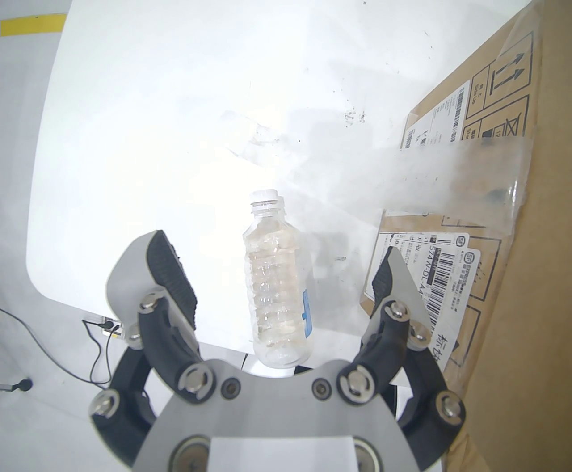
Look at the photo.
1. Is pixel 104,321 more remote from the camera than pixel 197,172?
Yes.
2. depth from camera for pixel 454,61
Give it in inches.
Around 9.1 inches.
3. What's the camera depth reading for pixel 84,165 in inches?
Around 10.4 inches.
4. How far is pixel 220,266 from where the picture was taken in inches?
Around 10.6 inches.
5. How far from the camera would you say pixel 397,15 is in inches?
Its depth is about 9.0 inches.
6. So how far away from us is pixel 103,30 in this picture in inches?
About 9.6 inches from the camera.
